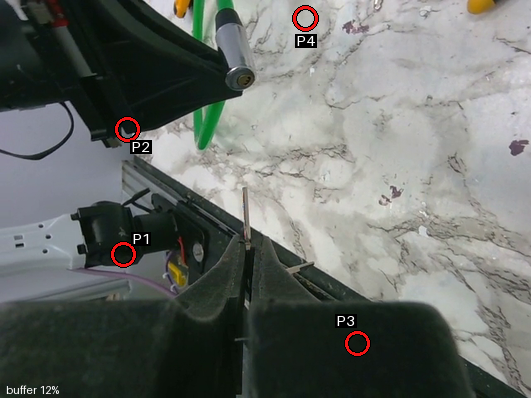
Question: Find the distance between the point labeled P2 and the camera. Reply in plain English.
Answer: The distance from the camera to the point labeled P2 is 21.3 cm.

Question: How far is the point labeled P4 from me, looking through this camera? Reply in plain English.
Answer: Seen from the camera, the point labeled P4 lies at a depth of 28.7 cm.

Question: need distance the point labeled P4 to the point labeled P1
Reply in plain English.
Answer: Measured point to point, the point labeled P4 and the point labeled P1 are 36.8 cm apart.

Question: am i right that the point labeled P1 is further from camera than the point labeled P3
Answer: yep

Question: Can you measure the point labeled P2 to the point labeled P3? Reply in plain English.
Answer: The estimated distance from the point labeled P3 to the point labeled P2 is 21.6 cm.

